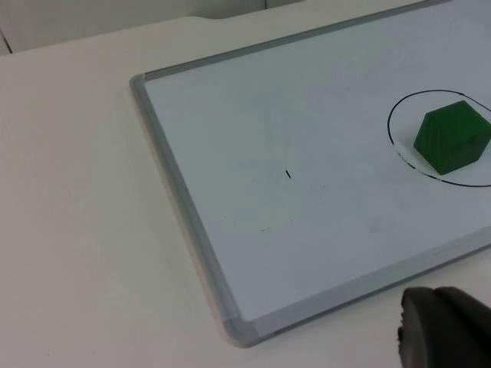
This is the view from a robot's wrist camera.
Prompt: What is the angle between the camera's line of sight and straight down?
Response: ~41 degrees

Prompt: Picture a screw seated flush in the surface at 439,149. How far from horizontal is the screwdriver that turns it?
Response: ~3 degrees

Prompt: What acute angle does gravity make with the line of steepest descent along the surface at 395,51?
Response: ~89 degrees

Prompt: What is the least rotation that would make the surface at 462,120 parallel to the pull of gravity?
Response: ~88 degrees

